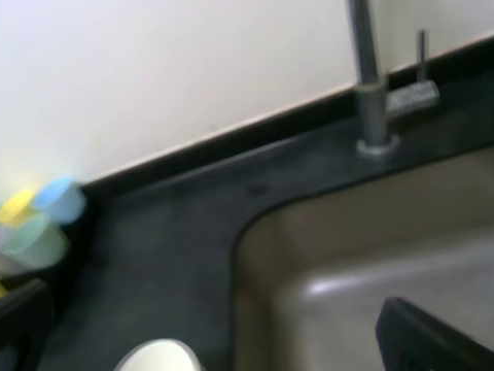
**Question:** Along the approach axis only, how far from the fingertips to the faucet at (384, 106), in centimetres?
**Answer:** 33.1 cm

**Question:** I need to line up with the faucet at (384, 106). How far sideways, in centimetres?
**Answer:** 17.8 cm to the right

